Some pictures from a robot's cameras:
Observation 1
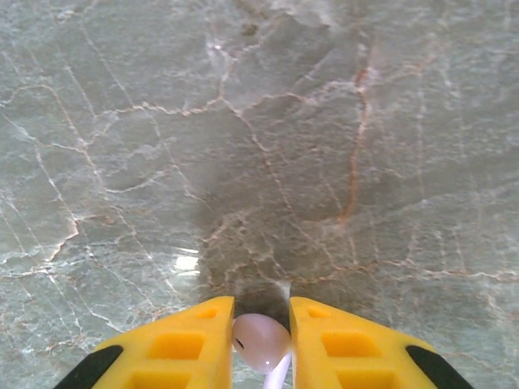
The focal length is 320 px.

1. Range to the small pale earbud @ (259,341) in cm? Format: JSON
{"estimate_cm": 8.8}
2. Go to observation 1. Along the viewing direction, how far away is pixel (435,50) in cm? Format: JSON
{"estimate_cm": 6.7}
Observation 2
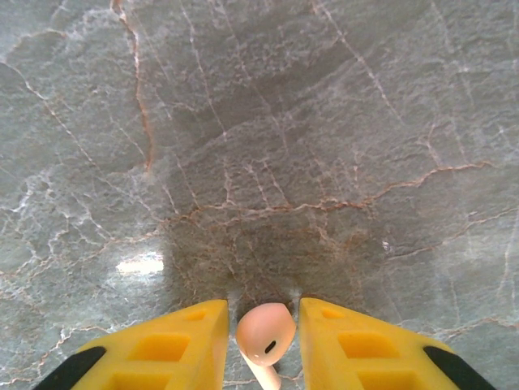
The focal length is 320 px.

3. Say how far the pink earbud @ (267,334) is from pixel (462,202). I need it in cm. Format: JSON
{"estimate_cm": 6.2}
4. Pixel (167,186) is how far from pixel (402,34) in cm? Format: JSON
{"estimate_cm": 6.3}
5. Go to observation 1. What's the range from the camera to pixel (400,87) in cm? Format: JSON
{"estimate_cm": 7.0}
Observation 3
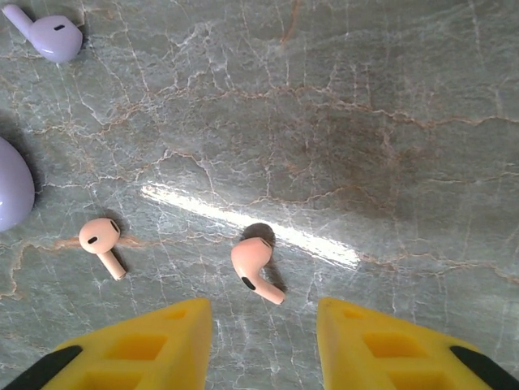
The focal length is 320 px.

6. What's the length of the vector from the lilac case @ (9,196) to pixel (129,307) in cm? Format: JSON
{"estimate_cm": 7.7}
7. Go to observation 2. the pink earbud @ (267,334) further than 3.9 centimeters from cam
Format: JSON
{"estimate": true}
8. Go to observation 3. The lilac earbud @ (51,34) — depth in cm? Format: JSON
{"estimate_cm": 11.3}
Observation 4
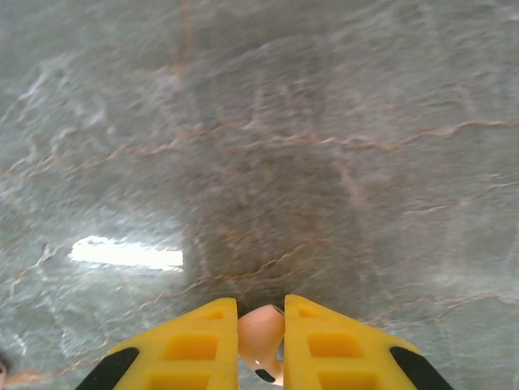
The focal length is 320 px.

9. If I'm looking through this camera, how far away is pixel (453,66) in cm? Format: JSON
{"estimate_cm": 7.2}
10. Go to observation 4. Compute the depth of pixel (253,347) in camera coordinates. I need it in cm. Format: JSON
{"estimate_cm": 8.8}
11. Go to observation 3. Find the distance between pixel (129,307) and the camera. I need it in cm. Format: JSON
{"estimate_cm": 16.7}
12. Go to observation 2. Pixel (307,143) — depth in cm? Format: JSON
{"estimate_cm": 7.5}
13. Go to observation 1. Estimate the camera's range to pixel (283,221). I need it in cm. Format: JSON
{"estimate_cm": 8.5}
